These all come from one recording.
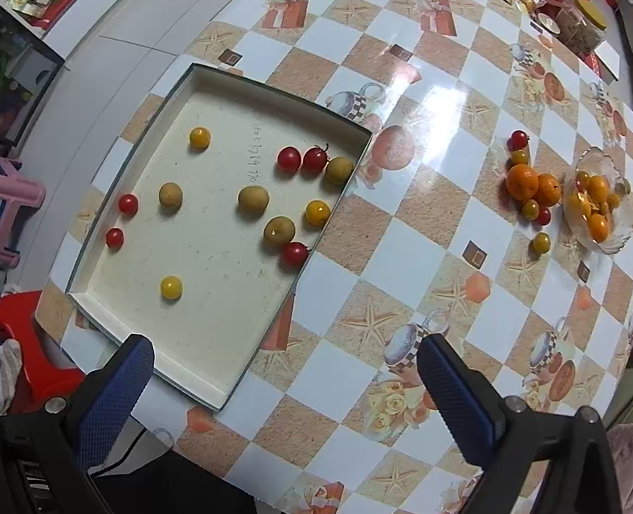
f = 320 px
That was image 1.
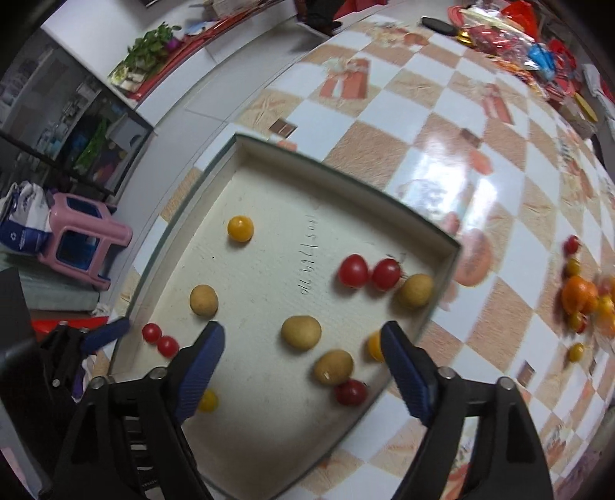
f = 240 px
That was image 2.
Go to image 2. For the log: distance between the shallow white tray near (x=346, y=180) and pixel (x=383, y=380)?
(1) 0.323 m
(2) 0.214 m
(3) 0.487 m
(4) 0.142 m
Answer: (4) 0.142 m
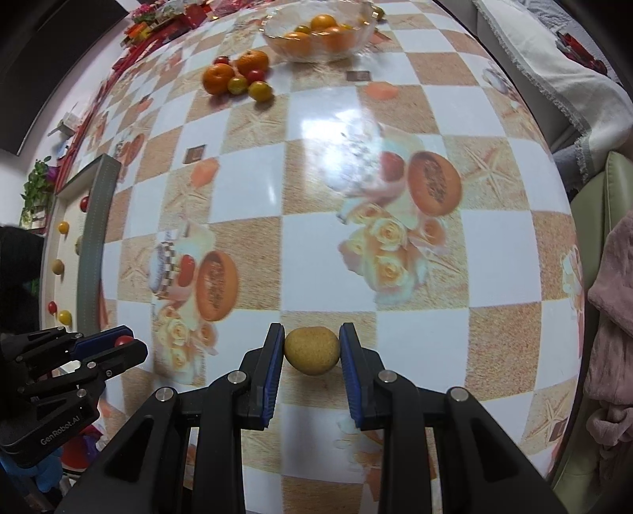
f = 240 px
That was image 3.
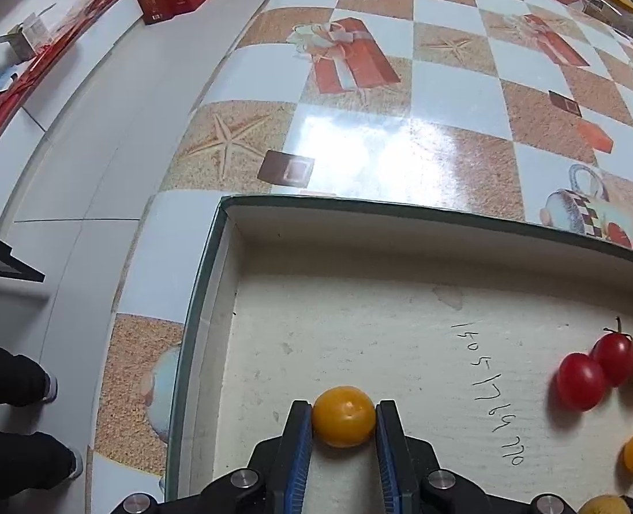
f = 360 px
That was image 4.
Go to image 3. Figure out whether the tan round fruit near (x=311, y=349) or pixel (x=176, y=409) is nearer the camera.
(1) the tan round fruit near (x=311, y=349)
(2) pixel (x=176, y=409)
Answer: (2) pixel (x=176, y=409)
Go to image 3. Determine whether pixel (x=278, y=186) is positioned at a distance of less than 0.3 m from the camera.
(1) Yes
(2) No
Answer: (1) Yes
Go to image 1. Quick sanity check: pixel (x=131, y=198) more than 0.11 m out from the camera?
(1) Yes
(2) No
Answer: (1) Yes
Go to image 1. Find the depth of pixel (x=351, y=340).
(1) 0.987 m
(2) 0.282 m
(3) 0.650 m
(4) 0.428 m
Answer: (2) 0.282 m
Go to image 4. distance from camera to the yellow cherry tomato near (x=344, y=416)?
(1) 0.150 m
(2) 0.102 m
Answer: (2) 0.102 m
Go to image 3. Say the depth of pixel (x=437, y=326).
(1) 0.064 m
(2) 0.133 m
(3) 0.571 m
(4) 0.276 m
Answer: (2) 0.133 m
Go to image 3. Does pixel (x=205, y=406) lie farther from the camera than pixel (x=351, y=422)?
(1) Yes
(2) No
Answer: (2) No
